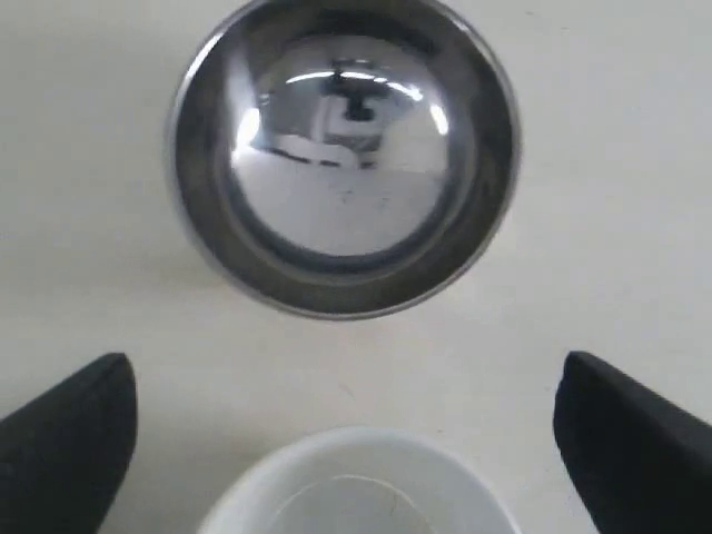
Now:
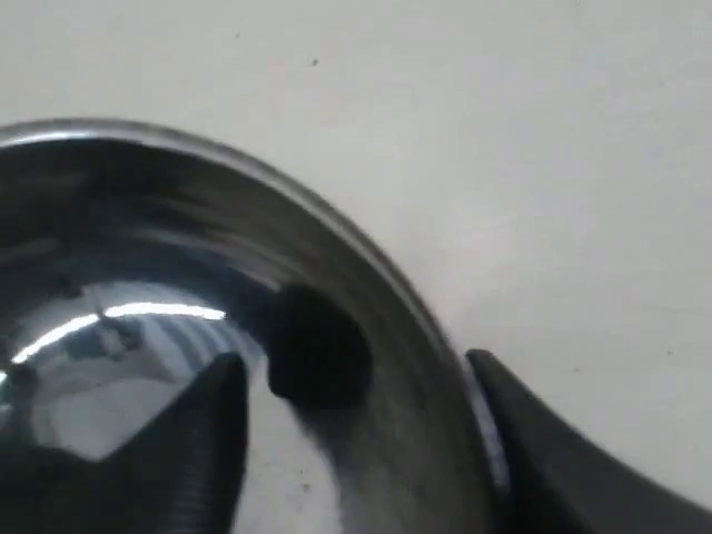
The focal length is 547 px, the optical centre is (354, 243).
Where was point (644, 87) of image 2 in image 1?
[546, 84]
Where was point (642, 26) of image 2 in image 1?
[550, 60]
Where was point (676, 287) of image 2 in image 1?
[543, 165]
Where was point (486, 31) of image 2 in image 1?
[488, 42]
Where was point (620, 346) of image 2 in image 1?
[517, 183]
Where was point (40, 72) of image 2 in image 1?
out of view
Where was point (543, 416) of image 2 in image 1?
on the gripper
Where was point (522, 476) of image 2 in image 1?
on the gripper
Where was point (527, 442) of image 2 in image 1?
on the gripper
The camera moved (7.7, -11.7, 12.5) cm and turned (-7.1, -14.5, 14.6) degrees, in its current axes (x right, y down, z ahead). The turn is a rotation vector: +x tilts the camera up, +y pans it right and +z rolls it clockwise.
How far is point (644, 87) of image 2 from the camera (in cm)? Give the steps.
Same point in image 1: (546, 84)
Lens distortion: small
Without the rotation = (546, 84) rotated by (7.1, 14.5, -14.6) degrees = (668, -91)
Parallax in y = -91 - 87 = -178 px
Pixels from centre = -91 - 243 = -334 px
Depth = (focal length * move down - pixels from centre * move ahead) / parallax = (547 * (-11.7) - (-334) * 12.5) / (-178) = (-6399.9 - (-4175)) / (-178) = -2224.9 / (-178) = 12.5 cm
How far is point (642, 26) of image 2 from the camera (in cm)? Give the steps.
Same point in image 1: (550, 60)
Lens distortion: small
Without the rotation = (550, 60) rotated by (7.1, 14.5, -14.6) degrees = (667, -122)
Parallax in y = -122 - 26 = -148 px
Pixels from centre = -122 - 243 = -365 px
Depth = (focal length * move down - pixels from centre * move ahead) / parallax = (547 * (-11.7) - (-365) * 12.5) / (-148) = (-6399.9 - (-4562.5)) / (-148) = -1837.4 / (-148) = 12.4 cm
